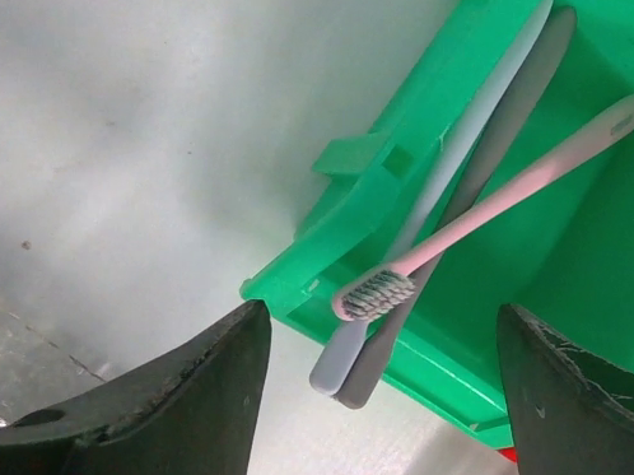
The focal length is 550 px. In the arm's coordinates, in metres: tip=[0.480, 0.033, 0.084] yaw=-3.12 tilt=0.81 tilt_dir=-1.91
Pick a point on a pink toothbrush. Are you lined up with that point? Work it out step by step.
Pink toothbrush: pixel (385, 288)
Going straight down, the gripper lands at: (370, 314)
Error right in the image ~ 0.004 m
Error up in the image ~ 0.007 m
Image right, in the arm's axes = (cos(yaw), sin(yaw)) = (cos(-3.12), sin(-3.12)) = (-1.000, -0.022)
Image up, in the arm's axes = (-sin(yaw), cos(yaw)) = (0.022, -1.000)
Move = error right * image right + error up * image up = 0.004 * (-1.000, -0.022) + 0.007 * (0.022, -1.000) = (-0.004, -0.007) m
Goal = tip + move = (0.480, 0.033) + (-0.004, -0.007) = (0.476, 0.026) m
Distance to move = sqrt((-0.004)**2 + (-0.007)**2) = 0.008 m
Lined up (within 0.02 m)? 0.008 < 0.02, so yes
